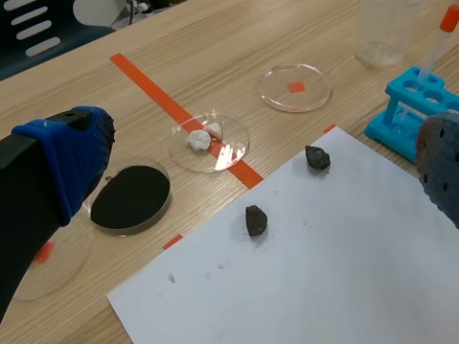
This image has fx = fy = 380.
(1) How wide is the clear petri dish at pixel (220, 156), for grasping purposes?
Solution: ~92 mm
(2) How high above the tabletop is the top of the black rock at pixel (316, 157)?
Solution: ~18 mm
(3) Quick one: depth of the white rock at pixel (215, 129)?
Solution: ~431 mm
